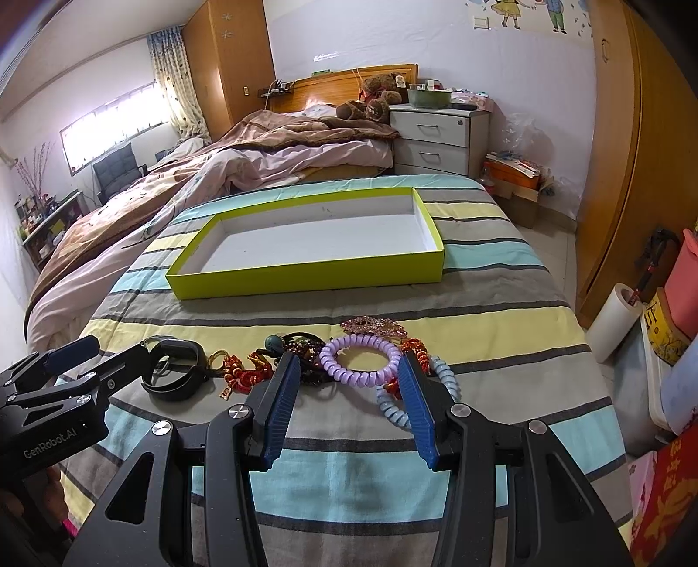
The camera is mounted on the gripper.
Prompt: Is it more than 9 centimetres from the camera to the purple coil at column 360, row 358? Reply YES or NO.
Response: YES.

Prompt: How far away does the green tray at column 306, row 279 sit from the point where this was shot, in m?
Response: 0.233 metres.

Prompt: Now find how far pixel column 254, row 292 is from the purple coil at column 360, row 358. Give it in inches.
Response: 4.8 inches.

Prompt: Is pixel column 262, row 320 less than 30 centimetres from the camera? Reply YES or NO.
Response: YES.

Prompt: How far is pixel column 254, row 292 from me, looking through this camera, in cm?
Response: 24.6 centimetres.

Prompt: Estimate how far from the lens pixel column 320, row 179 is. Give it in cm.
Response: 99.4 centimetres.

